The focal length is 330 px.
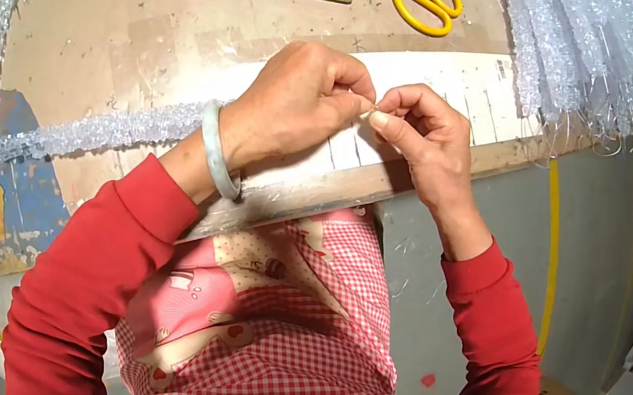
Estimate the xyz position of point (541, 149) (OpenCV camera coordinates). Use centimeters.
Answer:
(31.8, -6.6, 37.4)

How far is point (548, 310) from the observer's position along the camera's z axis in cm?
126.5

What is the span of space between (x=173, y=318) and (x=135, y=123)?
0.25 meters

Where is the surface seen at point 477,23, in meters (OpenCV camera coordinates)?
(0.216, -0.228, 0.348)

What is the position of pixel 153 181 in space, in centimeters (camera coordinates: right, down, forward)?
(-10.2, -1.0, 18.6)

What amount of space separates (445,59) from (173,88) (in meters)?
0.29

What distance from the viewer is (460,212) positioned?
266 millimetres

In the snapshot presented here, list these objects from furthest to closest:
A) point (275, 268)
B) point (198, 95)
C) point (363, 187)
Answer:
point (275, 268) → point (363, 187) → point (198, 95)

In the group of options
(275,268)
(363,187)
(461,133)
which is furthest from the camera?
(275,268)

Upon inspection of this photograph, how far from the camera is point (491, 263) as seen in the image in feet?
0.90

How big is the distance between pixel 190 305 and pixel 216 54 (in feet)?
0.94

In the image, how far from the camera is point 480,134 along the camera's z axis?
13.64 inches

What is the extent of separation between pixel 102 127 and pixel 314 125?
0.18 metres

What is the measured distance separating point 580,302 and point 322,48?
7.682 ft

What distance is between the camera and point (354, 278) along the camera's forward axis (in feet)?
1.61

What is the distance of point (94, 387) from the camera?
0.16 metres

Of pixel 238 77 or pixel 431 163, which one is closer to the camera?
pixel 431 163

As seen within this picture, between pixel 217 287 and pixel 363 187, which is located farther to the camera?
pixel 217 287

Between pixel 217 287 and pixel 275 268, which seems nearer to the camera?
pixel 217 287

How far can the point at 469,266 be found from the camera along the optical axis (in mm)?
285

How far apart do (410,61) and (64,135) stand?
0.35 metres

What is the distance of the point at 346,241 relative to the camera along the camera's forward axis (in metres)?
0.54

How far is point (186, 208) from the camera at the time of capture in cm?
20.3
